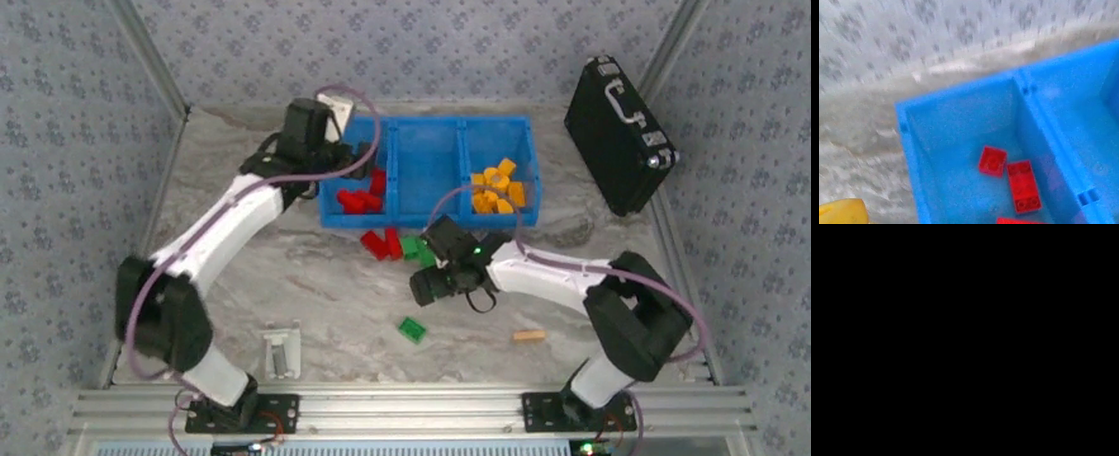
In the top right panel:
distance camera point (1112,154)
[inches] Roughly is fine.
15 in
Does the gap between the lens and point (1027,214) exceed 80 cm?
nope
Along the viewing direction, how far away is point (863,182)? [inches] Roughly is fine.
16 in
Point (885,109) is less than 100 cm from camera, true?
yep
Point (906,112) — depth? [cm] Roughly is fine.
33 cm
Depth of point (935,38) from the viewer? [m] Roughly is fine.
0.50 m
